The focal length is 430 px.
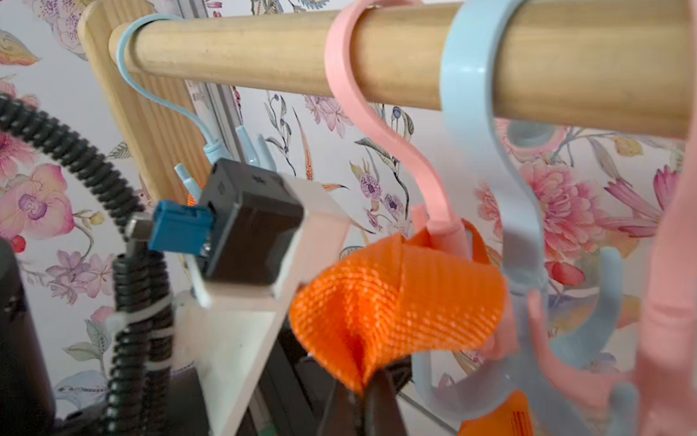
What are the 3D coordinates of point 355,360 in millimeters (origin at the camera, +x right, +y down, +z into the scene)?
(2, 25, 89)

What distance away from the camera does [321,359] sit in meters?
0.090

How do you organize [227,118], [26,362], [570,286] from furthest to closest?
[227,118]
[570,286]
[26,362]

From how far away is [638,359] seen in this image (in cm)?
11.5

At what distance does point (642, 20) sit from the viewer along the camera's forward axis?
0.245 feet

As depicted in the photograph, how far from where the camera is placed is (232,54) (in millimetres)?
164

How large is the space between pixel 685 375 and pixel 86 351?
2.462ft

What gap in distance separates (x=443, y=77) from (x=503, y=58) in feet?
0.045

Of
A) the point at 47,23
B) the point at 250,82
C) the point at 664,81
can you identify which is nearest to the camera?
the point at 664,81

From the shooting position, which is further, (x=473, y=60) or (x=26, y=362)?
(x=26, y=362)

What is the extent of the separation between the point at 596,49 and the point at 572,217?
348mm

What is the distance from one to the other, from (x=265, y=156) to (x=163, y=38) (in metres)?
0.493

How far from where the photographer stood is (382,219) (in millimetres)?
583

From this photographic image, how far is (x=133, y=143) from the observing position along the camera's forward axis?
278 millimetres

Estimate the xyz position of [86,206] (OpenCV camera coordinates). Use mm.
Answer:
(-368, -20, 619)

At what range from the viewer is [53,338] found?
2.107ft

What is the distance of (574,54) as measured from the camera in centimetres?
8.2

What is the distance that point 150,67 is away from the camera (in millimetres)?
228

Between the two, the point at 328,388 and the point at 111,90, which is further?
the point at 111,90

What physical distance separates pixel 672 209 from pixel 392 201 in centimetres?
46.2

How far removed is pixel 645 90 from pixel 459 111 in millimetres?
37

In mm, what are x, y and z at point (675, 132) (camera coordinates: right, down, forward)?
(63, -16, 80)

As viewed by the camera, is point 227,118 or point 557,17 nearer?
point 557,17
